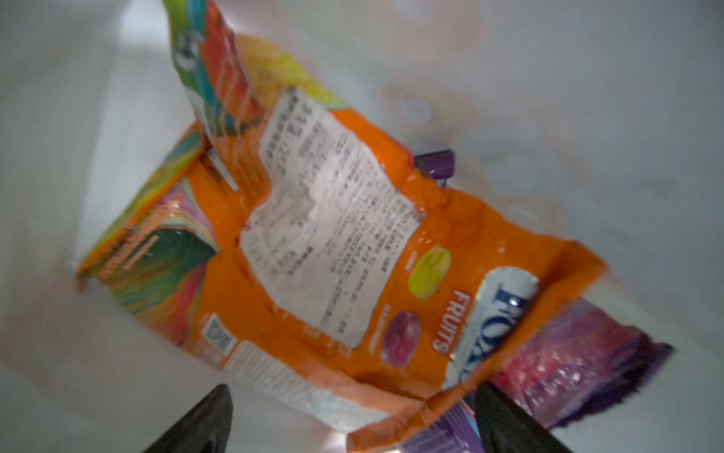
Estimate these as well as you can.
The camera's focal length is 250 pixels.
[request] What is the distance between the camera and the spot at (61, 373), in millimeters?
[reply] 93 millimeters
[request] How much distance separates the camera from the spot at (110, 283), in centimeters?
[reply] 10.6 centimeters
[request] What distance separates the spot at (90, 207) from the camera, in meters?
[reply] 0.112 meters
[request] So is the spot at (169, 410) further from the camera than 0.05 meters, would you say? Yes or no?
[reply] yes
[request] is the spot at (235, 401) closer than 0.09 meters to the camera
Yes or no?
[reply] no
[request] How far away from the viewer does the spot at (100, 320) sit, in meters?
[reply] 0.103 meters
